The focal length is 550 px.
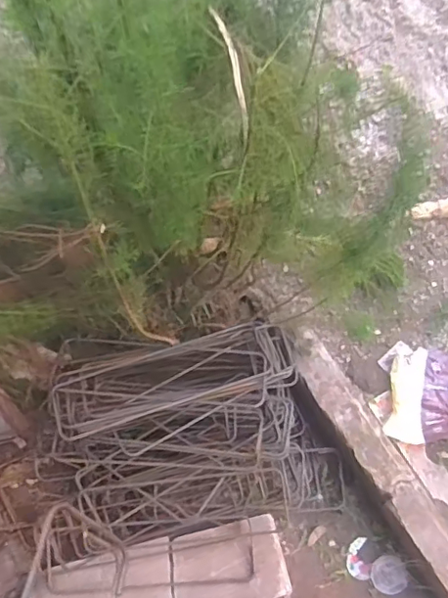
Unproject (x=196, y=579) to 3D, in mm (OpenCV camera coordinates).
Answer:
(-72, 664, 1208)

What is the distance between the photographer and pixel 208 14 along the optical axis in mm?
806

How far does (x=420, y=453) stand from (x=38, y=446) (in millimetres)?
983

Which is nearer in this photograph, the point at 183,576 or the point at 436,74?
the point at 183,576

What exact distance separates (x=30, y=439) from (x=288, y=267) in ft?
2.60

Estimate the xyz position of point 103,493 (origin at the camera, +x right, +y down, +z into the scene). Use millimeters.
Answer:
(-297, 475, 1303)

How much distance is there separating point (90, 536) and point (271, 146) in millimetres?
982

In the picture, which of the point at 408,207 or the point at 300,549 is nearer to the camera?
the point at 300,549

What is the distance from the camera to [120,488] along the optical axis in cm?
130.5

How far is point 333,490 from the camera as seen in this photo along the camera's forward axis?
1.29 meters

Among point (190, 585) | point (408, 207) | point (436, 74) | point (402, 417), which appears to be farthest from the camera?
point (436, 74)

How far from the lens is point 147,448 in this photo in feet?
4.30

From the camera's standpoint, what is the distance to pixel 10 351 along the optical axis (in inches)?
48.75

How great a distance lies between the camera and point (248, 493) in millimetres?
1281

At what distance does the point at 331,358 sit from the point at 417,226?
440 millimetres

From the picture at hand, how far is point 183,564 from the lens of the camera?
4.002ft

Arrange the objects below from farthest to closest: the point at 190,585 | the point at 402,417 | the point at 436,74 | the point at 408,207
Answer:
the point at 436,74, the point at 408,207, the point at 402,417, the point at 190,585

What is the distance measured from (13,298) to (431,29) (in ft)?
4.79

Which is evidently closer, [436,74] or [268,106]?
[268,106]

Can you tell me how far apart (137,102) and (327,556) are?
3.441 ft

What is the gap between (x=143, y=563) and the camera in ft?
4.06

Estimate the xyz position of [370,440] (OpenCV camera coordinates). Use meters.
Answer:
(0.347, 0.335, 1.242)

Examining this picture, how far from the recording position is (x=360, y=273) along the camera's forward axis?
1.45 metres
